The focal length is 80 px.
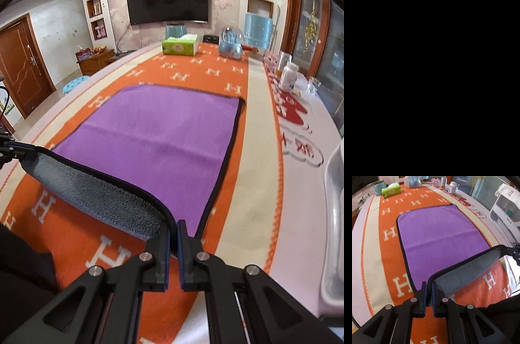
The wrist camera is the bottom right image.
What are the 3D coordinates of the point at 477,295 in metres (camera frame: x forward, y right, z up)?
(0.184, 0.114, -0.092)

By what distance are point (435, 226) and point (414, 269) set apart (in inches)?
6.27

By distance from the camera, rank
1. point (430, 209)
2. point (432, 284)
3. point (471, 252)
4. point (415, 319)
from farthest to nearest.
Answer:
point (430, 209) → point (471, 252) → point (415, 319) → point (432, 284)

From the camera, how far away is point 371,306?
131mm

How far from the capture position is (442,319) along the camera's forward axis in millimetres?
150

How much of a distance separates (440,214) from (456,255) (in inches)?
7.38

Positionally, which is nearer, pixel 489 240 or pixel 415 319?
pixel 415 319

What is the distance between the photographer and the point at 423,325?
0.452ft

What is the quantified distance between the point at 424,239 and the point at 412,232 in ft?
0.151

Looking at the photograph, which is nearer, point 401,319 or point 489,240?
point 401,319

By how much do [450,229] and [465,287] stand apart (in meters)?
0.186

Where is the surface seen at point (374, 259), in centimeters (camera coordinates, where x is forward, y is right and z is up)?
(18.3, -17.4, 0.3)

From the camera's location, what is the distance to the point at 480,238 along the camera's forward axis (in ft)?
0.866

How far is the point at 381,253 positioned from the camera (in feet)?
0.639

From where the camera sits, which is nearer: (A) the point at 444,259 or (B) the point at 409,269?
(B) the point at 409,269

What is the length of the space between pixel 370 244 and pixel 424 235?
18.4 centimetres

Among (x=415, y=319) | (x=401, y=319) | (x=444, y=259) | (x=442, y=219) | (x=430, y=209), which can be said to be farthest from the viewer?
(x=430, y=209)

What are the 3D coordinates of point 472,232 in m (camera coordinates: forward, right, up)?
(0.269, 0.138, 0.100)

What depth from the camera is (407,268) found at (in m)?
0.186

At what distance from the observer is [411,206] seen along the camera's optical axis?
0.302m

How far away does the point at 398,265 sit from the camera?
7.42 inches

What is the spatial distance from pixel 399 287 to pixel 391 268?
0.175 ft

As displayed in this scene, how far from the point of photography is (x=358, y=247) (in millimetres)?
190
